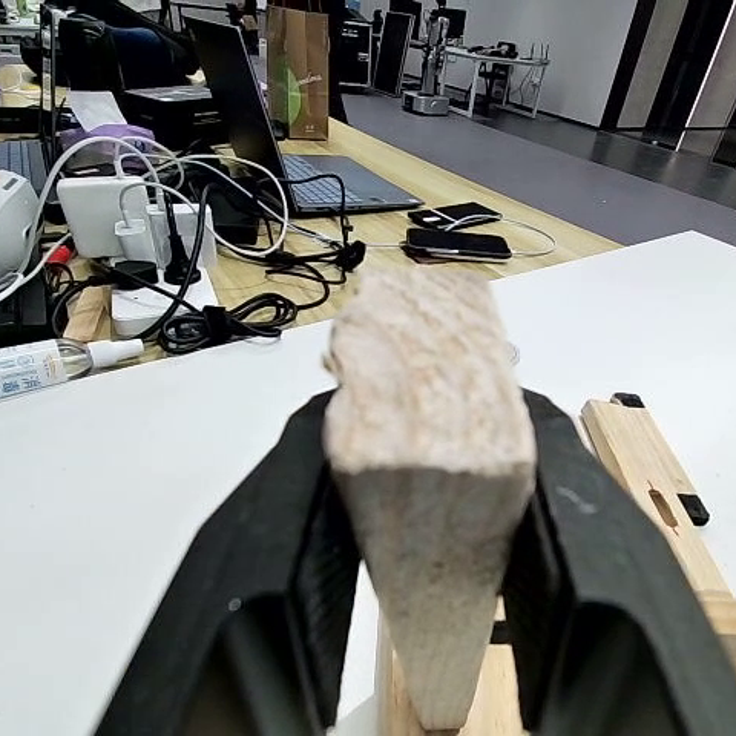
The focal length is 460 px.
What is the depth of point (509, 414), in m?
0.06
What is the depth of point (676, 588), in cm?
5.2
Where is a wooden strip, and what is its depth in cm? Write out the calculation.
Pixel: (428, 428)
Edges: (352, 517), (534, 464)
Size in pixels = √((534 − 352)² + (517 − 464)²) = 190 px
Real size ≈ 2.6 cm
Distance from the camera = focal length × real size ÷ size in pixels = 460 × 2.6 ÷ 190 = 6.3 cm
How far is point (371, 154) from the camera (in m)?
1.12
